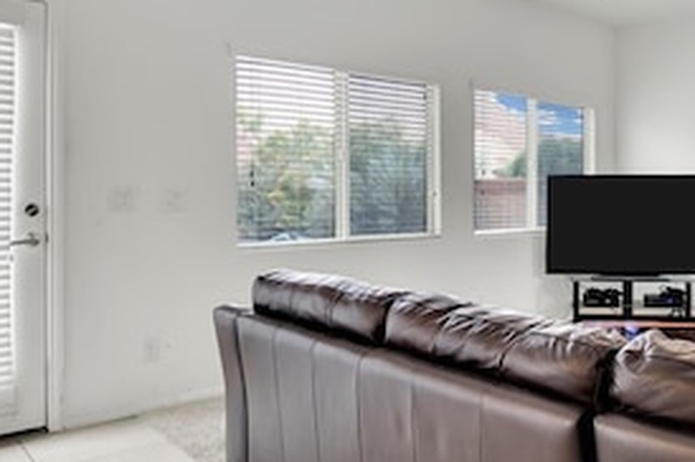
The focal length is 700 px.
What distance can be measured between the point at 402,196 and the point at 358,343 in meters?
2.84

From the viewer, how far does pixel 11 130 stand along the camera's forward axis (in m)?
3.69

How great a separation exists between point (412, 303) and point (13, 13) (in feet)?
8.58

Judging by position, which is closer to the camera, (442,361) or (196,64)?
(442,361)

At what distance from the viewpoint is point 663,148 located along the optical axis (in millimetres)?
5580

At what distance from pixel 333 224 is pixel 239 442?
6.36 ft

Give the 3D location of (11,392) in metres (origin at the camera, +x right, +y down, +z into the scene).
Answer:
(-1.49, 0.74, 3.76)

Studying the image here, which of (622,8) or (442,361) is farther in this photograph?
(622,8)

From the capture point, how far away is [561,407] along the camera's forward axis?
56.9 inches

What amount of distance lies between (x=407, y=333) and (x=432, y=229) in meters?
3.12

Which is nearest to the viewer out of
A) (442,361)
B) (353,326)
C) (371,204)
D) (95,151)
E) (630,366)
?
(630,366)

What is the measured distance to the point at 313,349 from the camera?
7.61 feet

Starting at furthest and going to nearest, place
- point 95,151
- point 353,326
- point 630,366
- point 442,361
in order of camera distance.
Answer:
point 95,151
point 353,326
point 442,361
point 630,366

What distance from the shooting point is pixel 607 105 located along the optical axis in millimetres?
5951

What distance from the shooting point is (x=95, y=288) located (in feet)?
12.8

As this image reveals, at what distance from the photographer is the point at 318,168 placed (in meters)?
4.60

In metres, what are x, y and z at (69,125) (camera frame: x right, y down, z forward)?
(-1.28, -0.52, 3.79)

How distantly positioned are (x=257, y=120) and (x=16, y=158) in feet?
3.98

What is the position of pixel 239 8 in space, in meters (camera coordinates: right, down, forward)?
(-0.57, -1.27, 4.19)

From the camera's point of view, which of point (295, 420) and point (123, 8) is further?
point (123, 8)

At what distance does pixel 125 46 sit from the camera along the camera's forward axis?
12.8 feet

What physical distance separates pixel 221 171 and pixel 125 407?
4.32 ft

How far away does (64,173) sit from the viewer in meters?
3.79
